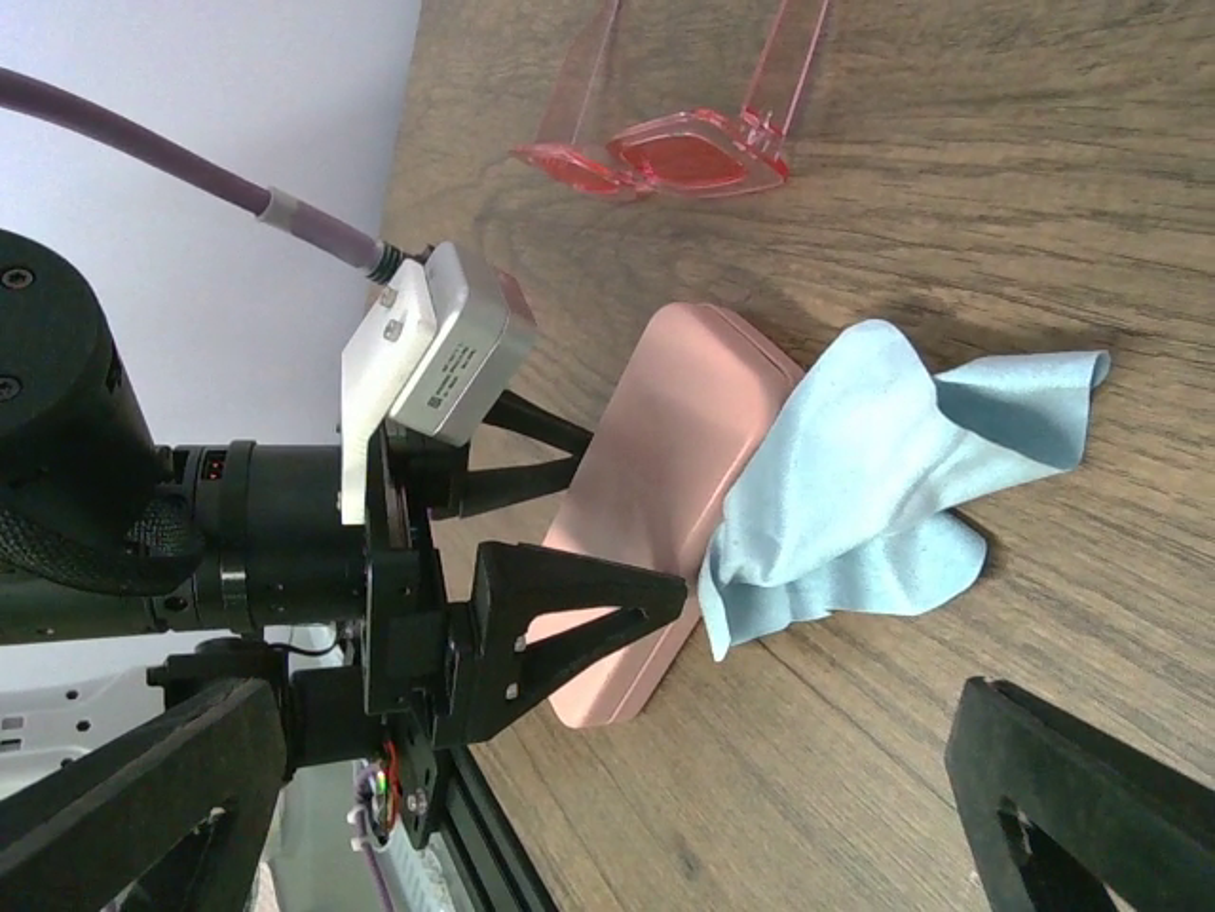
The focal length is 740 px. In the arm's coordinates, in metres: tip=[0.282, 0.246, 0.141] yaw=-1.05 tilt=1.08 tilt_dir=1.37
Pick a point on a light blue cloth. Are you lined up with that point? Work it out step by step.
Light blue cloth: at (838, 523)
Spot straight below the gripper: (1076, 668)
Error right in the image: about -0.049 m
Error up in the image: about 0.036 m
Image right, in the arm's axes = (cos(yaw), sin(yaw)) = (cos(-1.05), sin(-1.05)) = (0.498, -0.867)
Image up, in the arm's axes = (-sin(yaw), cos(yaw)) = (0.867, 0.498)
Move = error right * image right + error up * image up = -0.049 * (0.498, -0.867) + 0.036 * (0.867, 0.498) = (0.007, 0.060) m
Target = tip + move = (0.282, 0.246) + (0.007, 0.060) = (0.289, 0.306) m
Length of the move = sqrt(0.007^2 + 0.060^2) = 0.060 m
Lined up (within 0.02 m)? 0.060 >= 0.02, so no
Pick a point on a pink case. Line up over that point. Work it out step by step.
Pink case: at (707, 384)
Spot straight below the gripper: (1076, 668)
Error right in the image: about -0.084 m
Error up in the image: about 0.081 m
Image right, in the arm's axes = (cos(yaw), sin(yaw)) = (cos(-1.05), sin(-1.05)) = (0.498, -0.867)
Image up, in the arm's axes = (-sin(yaw), cos(yaw)) = (0.867, 0.498)
Move = error right * image right + error up * image up = -0.084 * (0.498, -0.867) + 0.081 * (0.867, 0.498) = (0.028, 0.113) m
Target = tip + move = (0.282, 0.246) + (0.028, 0.113) = (0.310, 0.359) m
Length of the move = sqrt(0.028^2 + 0.113^2) = 0.116 m
Lined up before the move (within 0.02 m)? 0.116 >= 0.02, so no
